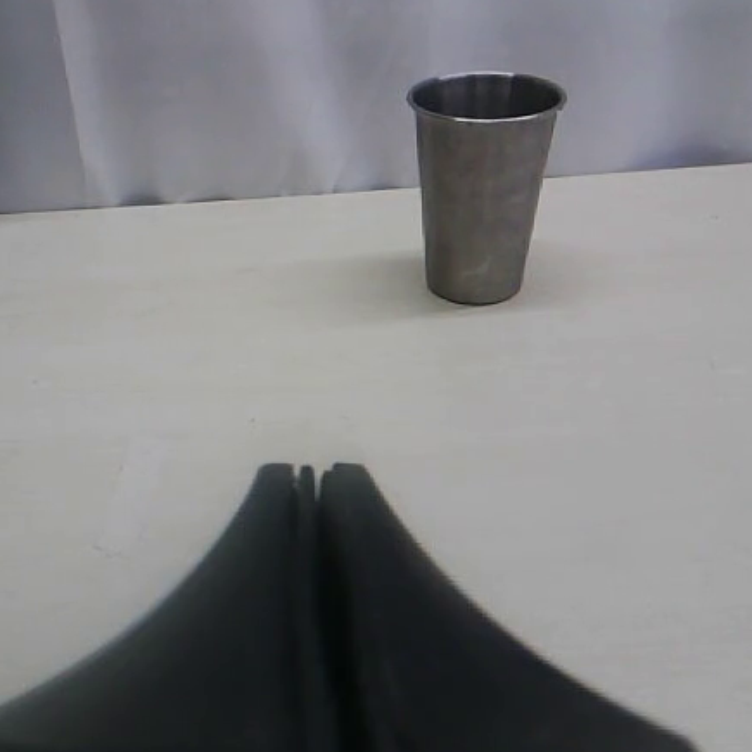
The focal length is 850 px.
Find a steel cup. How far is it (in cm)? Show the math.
Position in the image: (483, 185)
Edge pixels: (486, 73), (486, 305)
Span in pixels = 305 - 73 = 232 px
Actual span ≈ 14.1 cm
Depth = focal length × actual span / span in pixels = 850 × 14.1 / 232 = 51.7 cm
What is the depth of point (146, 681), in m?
0.063
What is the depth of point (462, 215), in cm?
48.9
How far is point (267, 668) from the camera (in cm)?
6.5
